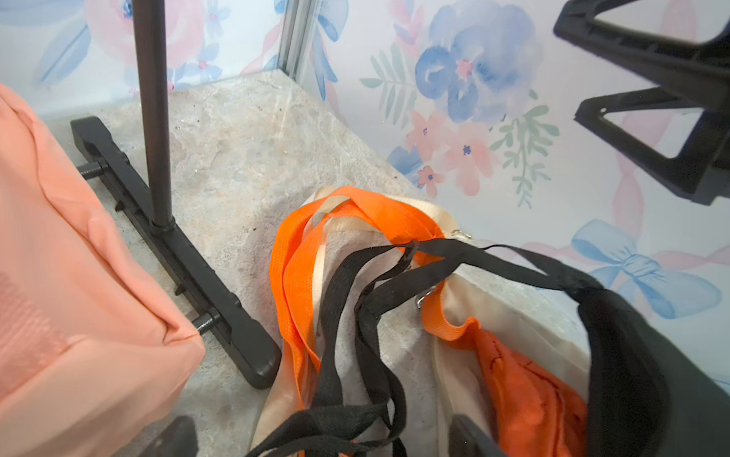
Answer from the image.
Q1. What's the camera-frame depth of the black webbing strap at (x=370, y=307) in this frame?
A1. 32.5 centimetres

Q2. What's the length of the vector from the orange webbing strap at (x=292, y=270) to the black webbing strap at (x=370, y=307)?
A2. 8.4 centimetres

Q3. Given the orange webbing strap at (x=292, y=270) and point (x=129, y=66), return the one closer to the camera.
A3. the orange webbing strap at (x=292, y=270)

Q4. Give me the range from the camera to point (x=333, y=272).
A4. 34.9 centimetres

